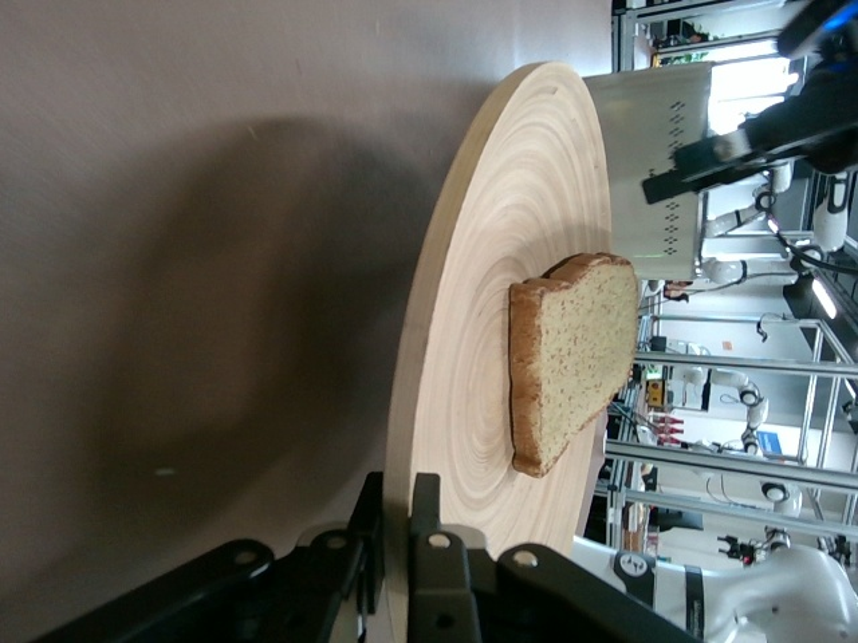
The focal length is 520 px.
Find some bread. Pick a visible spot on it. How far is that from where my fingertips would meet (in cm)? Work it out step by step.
Where the fingertips would meet: at (400, 523), depth ≈ 16.4 cm
Bread: at (573, 318), depth ≈ 26.9 cm
Forward = object depth - fingertip depth = 26.9 - 16.4 = 10.5 cm
Right of the fingertips ≈ 8.3 cm
Down from the fingertips ≈ -6.7 cm
Total distance = sqrt(forward^2 + right^2 + down^2) = sqrt(10.5^2 + 8.3^2 + (-6.7)^2) = 15.0 cm
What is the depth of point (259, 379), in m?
0.205
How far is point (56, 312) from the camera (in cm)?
13.6
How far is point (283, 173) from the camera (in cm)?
21.1
